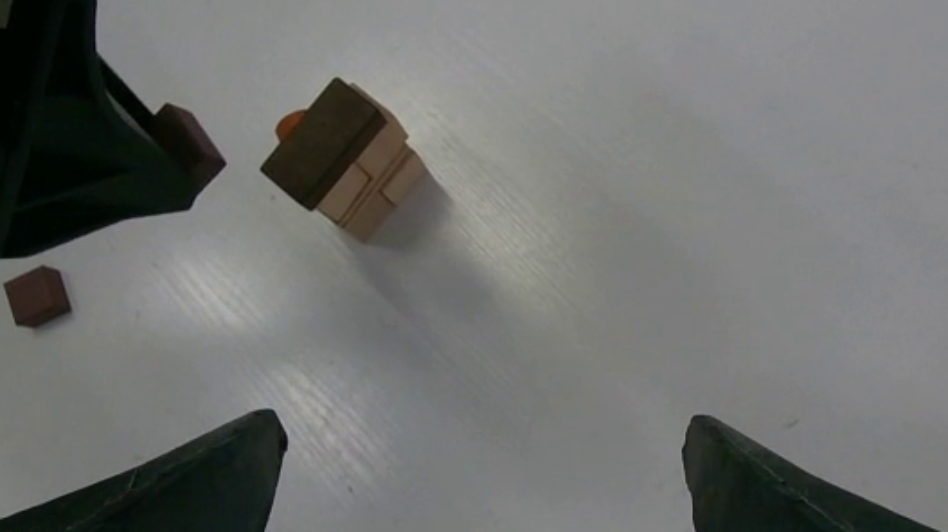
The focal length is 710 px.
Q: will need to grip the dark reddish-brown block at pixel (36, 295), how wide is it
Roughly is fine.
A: The dark reddish-brown block at pixel (36, 295) is approximately 3cm in width.
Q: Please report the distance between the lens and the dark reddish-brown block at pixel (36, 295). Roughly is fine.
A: In this image, the depth of the dark reddish-brown block at pixel (36, 295) is roughly 44cm.
